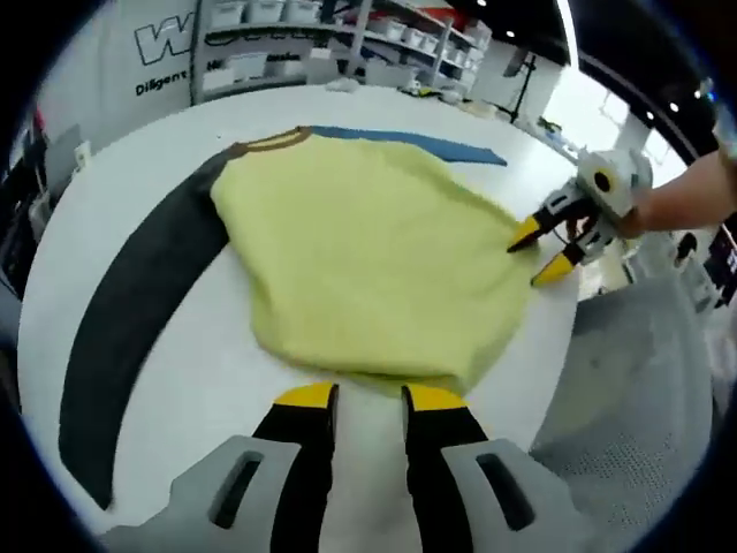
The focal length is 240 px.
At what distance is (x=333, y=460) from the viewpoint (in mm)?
103

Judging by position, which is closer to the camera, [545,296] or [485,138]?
[545,296]

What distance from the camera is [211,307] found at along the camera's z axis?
146 mm

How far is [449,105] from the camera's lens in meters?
1.05

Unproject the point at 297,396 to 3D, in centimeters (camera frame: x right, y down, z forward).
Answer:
(-3.2, 5.1, 9.2)

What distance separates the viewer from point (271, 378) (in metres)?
0.13

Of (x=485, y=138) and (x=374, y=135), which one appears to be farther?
(x=485, y=138)

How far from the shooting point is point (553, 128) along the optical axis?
2423 mm

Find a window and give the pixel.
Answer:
(582, 98)

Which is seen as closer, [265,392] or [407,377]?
[265,392]

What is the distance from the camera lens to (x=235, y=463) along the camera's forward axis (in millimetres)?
45

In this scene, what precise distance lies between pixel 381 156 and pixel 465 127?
57.6cm

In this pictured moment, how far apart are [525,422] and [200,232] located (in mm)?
310

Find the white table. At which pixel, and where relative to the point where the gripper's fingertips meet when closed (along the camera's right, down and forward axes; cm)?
(173,346), offset (-13.4, -0.3, -0.4)

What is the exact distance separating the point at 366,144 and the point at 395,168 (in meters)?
0.08

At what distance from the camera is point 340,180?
0.27m

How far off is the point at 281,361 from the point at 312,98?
31.22 inches

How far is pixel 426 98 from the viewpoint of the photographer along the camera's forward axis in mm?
1056

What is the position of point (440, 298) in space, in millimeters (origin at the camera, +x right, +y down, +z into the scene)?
(52, 18, 182)

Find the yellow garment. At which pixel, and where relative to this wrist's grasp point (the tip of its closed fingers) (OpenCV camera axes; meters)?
(357, 254), offset (-0.010, -0.068, 0.071)
